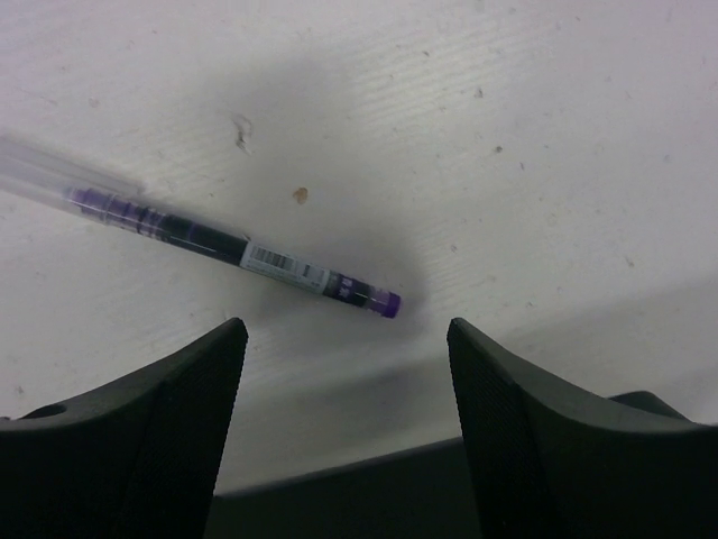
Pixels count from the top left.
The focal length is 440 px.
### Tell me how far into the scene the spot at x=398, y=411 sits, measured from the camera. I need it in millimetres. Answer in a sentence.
Measured from the camera, the spot at x=398, y=411 is 181 millimetres away.

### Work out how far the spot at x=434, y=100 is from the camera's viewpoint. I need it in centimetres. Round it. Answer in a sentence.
The range from the camera to the spot at x=434, y=100 is 14 centimetres.

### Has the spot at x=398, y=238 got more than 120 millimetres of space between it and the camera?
yes

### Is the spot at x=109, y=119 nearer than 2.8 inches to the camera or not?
no

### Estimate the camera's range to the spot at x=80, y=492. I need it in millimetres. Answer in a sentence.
The spot at x=80, y=492 lies at roughly 64 millimetres from the camera.

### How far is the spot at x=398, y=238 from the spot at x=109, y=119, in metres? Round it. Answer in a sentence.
In the real scene, the spot at x=398, y=238 and the spot at x=109, y=119 are separated by 0.10 metres, point to point.

